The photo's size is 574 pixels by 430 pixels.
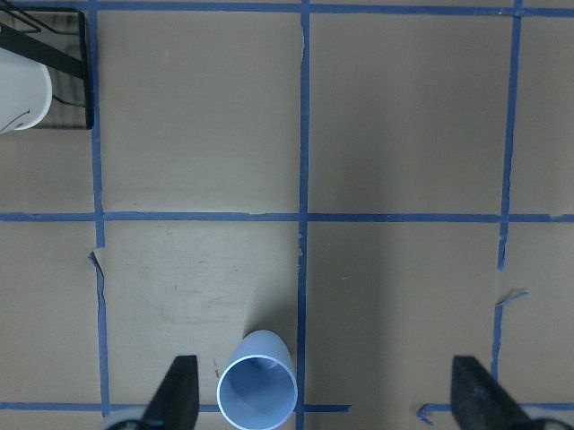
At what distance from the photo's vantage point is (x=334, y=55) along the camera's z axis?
478 mm

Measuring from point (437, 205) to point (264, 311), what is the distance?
0.244m

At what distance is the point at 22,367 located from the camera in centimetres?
51.0

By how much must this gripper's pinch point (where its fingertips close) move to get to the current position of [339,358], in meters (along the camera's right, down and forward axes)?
(0.049, 0.118, 0.353)

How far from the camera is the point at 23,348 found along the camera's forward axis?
0.507 metres

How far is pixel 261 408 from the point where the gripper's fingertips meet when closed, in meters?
0.320

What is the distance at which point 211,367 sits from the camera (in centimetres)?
51.3

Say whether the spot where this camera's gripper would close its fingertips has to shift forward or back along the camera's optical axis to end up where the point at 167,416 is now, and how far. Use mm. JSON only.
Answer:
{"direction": "back", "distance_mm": 49}

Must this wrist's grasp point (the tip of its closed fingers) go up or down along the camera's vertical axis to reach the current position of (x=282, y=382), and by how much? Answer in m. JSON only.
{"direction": "down", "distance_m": 0.130}

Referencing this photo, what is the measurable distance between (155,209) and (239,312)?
0.523 ft

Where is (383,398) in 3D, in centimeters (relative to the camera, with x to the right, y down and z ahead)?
(11.7, 22.7, 51.8)

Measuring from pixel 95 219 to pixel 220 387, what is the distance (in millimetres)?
246

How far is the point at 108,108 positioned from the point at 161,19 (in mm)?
119

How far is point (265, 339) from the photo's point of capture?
1.514 feet

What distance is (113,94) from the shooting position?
480 mm

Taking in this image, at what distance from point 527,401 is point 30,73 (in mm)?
669

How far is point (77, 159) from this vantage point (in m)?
0.486

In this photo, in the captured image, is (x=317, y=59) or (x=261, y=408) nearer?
(x=261, y=408)

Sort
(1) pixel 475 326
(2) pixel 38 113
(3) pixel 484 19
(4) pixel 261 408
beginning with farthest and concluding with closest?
(1) pixel 475 326 > (3) pixel 484 19 > (4) pixel 261 408 > (2) pixel 38 113

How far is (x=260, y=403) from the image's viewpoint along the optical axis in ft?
1.477

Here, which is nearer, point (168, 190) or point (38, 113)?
point (38, 113)

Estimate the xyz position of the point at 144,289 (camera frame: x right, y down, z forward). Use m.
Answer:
(-0.175, 0.088, 0.502)

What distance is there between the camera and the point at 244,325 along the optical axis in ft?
1.669

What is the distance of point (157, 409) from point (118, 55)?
0.462 m

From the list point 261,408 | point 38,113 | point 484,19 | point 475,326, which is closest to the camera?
point 38,113

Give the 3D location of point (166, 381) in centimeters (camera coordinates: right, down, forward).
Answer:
(-3.7, 5.0, 12.6)

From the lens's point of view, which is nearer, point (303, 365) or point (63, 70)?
point (63, 70)
